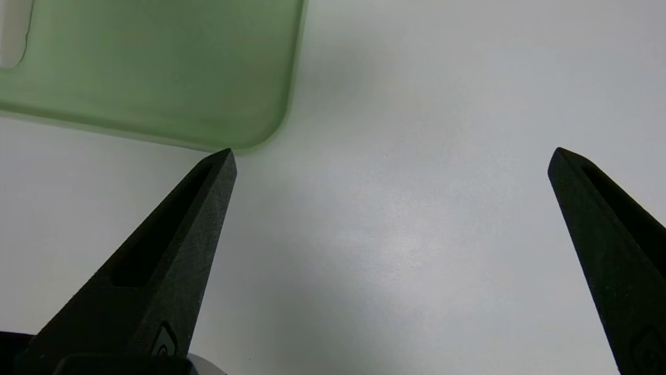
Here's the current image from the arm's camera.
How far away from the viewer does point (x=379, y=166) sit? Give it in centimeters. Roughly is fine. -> 28 cm
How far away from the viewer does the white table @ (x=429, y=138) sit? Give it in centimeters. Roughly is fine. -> 28 cm
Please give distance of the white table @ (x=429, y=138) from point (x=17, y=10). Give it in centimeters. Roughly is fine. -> 26 cm
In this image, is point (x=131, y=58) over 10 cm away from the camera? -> yes
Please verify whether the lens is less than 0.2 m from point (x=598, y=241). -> yes
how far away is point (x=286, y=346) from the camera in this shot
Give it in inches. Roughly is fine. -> 12 in
